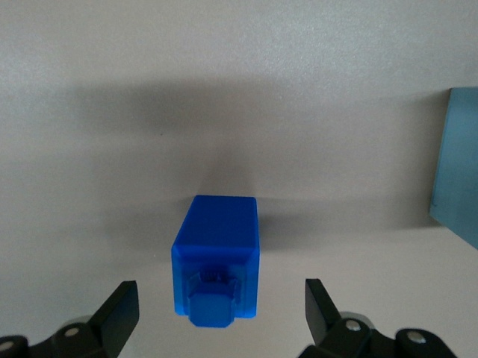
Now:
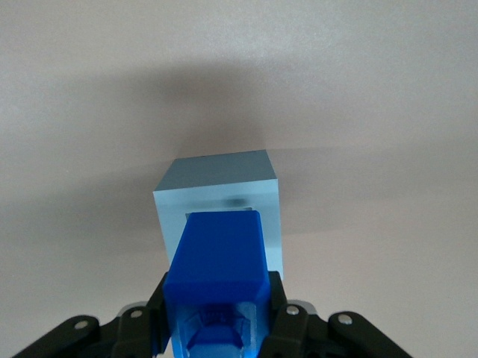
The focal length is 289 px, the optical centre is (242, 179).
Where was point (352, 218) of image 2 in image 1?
out of view
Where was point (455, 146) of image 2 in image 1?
out of view
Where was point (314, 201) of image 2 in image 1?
out of view
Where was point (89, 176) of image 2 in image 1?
[313, 108]
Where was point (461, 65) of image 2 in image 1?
out of view
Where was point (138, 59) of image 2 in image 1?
out of view
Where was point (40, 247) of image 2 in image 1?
hidden
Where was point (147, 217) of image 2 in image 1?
[377, 179]
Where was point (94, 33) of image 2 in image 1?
out of view
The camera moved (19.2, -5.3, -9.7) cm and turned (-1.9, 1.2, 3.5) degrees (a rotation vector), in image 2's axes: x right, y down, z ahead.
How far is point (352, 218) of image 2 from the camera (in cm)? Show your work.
Same point in image 1: out of view, so can't triangulate
Depth by eye ≈ 31.0 cm
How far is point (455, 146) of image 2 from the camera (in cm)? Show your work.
Same point in image 1: out of view, so can't triangulate
Depth by eye ≈ 28.4 cm
